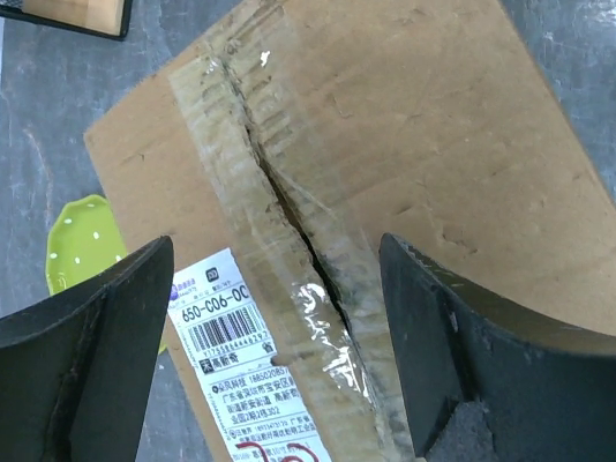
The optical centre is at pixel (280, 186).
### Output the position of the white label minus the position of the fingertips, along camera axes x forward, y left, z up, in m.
(0.038, 0.006, -0.078)

